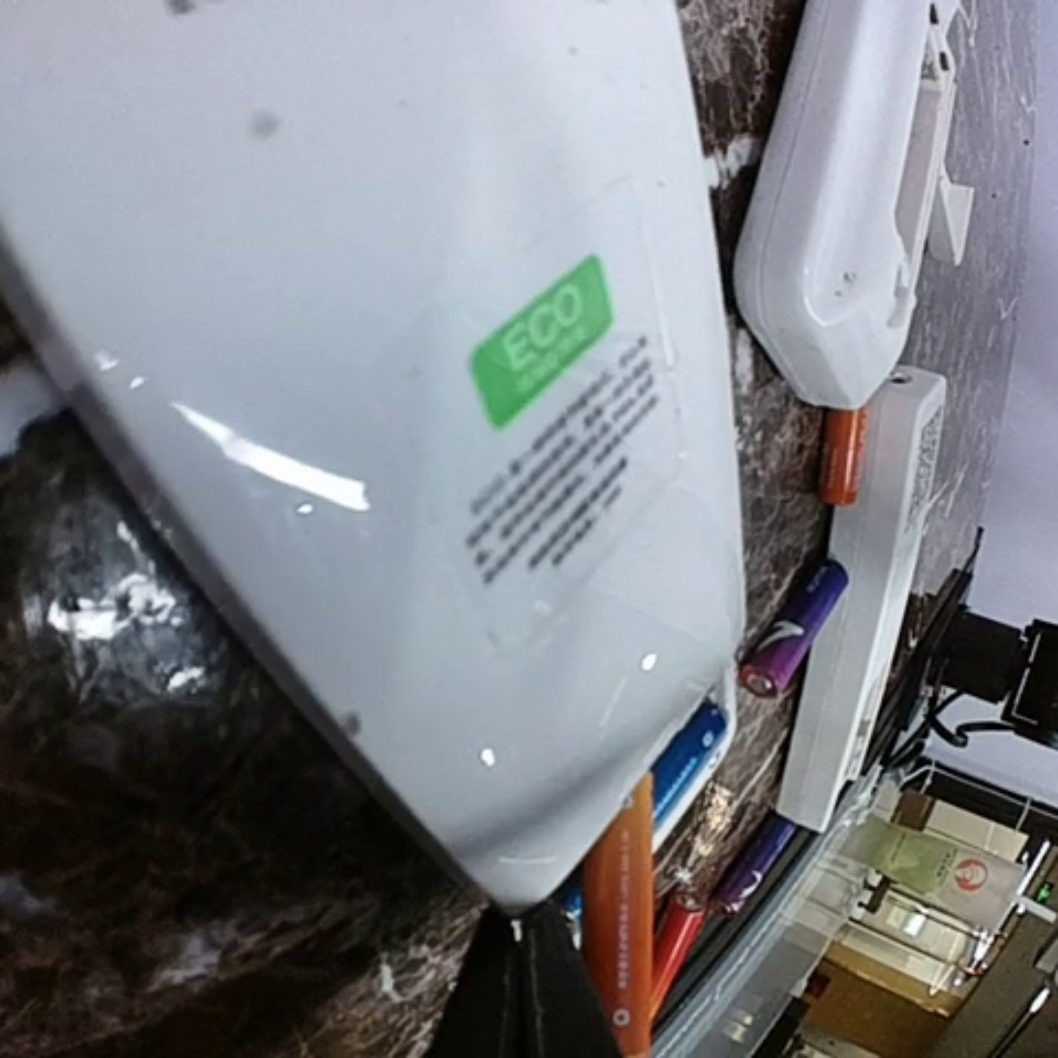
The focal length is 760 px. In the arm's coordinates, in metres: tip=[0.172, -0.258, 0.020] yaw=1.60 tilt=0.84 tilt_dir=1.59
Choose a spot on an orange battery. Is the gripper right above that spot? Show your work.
Orange battery: at (618, 876)
Where the gripper would land: (455, 887)
Gap right in the image ≈ 0.013 m
Gap up in the image ≈ 0.006 m
Image right, in the arm's axes = (cos(yaw), sin(yaw)) = (cos(1.60), sin(1.60)) = (-0.029, 1.000)
Image up, in the arm's axes = (-sin(yaw), cos(yaw)) = (-1.000, -0.029)
Move = gap right × image right + gap up × image up = 0.013 × (-0.029, 1.000) + 0.006 × (-1.000, -0.029) = (-0.006, 0.013) m
New position = tip + move = (0.172, -0.258) + (-0.006, 0.013) = (0.166, -0.245) m
Length of the move = √((-0.006)² + 0.013²) = 0.014 m
Lined up (within 0.02 m)? 0.014 < 0.02, so yes
